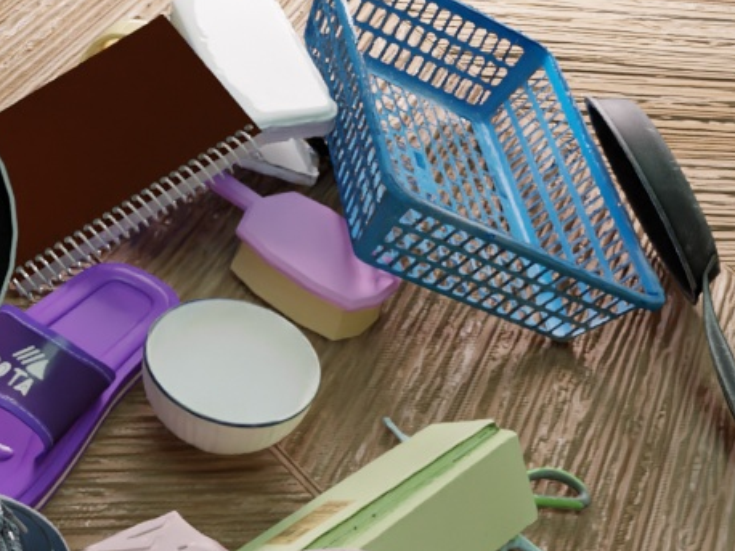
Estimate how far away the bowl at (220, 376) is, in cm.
97.6
